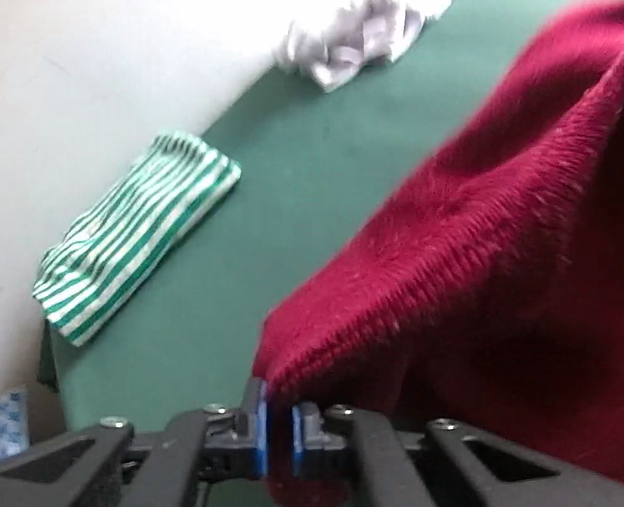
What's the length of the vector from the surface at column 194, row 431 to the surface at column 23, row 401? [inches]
23.7 inches
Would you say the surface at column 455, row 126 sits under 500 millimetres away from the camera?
Yep
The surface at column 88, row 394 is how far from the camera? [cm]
40.2 centimetres
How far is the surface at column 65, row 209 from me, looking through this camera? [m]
0.595 metres
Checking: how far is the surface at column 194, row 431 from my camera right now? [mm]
94 millimetres
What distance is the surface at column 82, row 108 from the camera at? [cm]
56.6 centimetres
